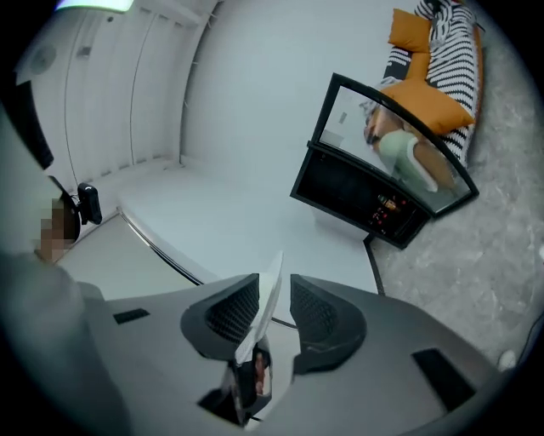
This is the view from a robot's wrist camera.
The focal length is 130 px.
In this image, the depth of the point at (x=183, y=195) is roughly 101.5 centimeters.
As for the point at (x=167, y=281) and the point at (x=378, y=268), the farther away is the point at (x=378, y=268).
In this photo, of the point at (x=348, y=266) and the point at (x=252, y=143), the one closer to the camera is the point at (x=348, y=266).
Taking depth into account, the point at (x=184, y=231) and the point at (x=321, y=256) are 97.1 centimeters apart.
